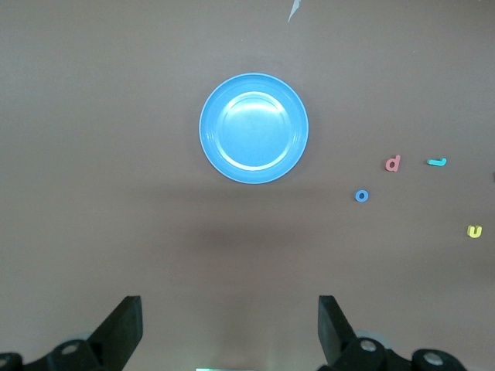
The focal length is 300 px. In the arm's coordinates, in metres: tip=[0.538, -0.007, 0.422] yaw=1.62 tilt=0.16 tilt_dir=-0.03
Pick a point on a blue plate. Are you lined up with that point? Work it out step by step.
Blue plate: at (253, 120)
Where the gripper would land: (246, 168)
Offset right in the picture ≈ 0.013 m
Offset up in the picture ≈ 0.089 m
Picture right, in the arm's axes = (cos(yaw), sin(yaw)) = (cos(1.62), sin(1.62)) = (-0.049, 0.999)
Picture up, in the arm's axes = (-sin(yaw), cos(yaw)) = (-0.999, -0.049)
Move = offset right * picture right + offset up * picture up = 0.013 * (-0.049, 0.999) + 0.089 * (-0.999, -0.049) = (-0.090, 0.009) m
New position = tip + move = (0.538, -0.007) + (-0.090, 0.009) = (0.448, 0.002) m
Length of the move = sqrt((-0.090)^2 + 0.009^2) = 0.090 m
Lined up (within 0.02 m)? 0.090 >= 0.02, so no
